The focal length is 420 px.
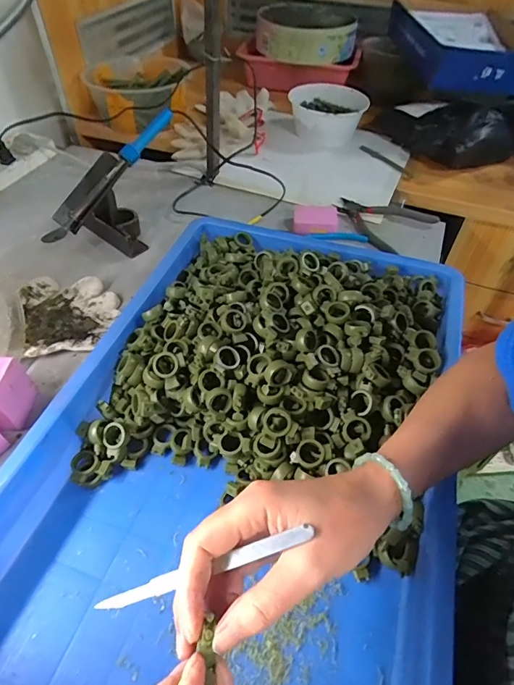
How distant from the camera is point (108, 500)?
1.356ft

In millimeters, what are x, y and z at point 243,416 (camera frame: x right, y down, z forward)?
(-13, 75, 421)

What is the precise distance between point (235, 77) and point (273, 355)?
44.04 inches

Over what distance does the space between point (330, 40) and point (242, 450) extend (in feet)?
3.78

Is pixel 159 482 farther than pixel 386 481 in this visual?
Yes

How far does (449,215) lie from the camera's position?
2.688 ft

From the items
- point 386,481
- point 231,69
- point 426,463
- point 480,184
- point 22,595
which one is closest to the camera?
point 386,481

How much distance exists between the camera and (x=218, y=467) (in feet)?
1.41

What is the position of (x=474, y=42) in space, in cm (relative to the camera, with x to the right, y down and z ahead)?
(57.6, -79.5, 111.0)

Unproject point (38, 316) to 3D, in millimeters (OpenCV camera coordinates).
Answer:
(-299, -36, 575)

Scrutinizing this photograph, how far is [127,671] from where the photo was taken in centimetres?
32.5

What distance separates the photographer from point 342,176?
0.85m

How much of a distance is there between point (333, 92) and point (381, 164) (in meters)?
0.24

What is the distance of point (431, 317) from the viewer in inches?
19.49

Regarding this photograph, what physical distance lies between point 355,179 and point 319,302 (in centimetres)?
46.4

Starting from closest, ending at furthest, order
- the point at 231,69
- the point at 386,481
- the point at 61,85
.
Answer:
1. the point at 386,481
2. the point at 61,85
3. the point at 231,69

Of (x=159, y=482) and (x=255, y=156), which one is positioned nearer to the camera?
(x=159, y=482)

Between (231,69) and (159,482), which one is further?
(231,69)

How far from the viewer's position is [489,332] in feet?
3.19

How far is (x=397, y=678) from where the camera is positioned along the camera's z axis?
12.50 inches

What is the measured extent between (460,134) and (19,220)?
2.822 feet

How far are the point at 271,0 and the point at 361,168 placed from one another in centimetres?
85.8

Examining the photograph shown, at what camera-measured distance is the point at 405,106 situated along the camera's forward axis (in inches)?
37.06
